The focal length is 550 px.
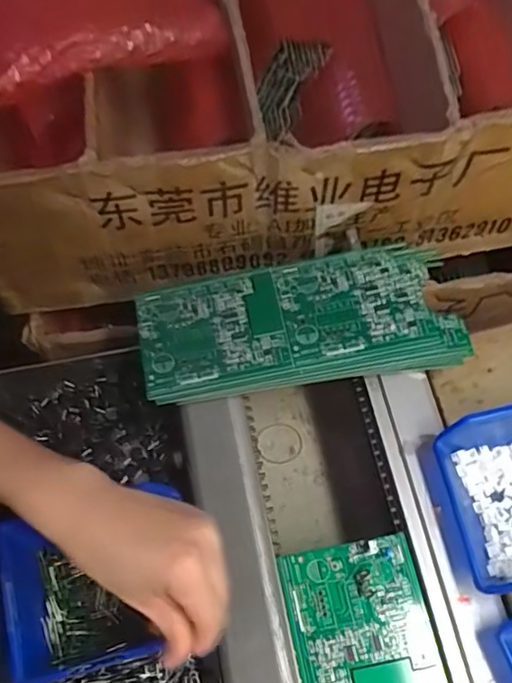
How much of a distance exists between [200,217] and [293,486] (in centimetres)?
24.3

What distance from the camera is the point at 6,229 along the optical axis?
1.541 feet

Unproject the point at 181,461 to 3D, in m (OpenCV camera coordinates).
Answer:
(-0.058, 0.098, 0.422)

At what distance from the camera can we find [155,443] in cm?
46.3

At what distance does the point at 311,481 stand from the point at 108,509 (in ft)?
0.875

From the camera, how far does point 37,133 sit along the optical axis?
582 millimetres

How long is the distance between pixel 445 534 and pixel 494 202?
0.970 feet

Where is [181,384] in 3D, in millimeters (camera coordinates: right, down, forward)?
(-55, 38, 417)

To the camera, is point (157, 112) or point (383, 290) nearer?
point (383, 290)

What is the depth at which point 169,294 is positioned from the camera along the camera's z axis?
457mm

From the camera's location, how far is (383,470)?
0.409m

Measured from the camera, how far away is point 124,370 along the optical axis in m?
0.487

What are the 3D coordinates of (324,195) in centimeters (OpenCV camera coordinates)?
(5.4, -10.1, 47.2)

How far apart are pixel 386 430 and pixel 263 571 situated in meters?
0.144

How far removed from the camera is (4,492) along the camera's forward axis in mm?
293

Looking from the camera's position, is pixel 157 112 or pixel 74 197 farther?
pixel 157 112

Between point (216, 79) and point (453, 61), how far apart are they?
19.4 centimetres

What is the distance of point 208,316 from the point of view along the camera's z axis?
44.7 cm

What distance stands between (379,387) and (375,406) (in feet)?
0.050

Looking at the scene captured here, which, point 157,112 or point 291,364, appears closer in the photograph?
point 291,364

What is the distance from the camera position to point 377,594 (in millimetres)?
353
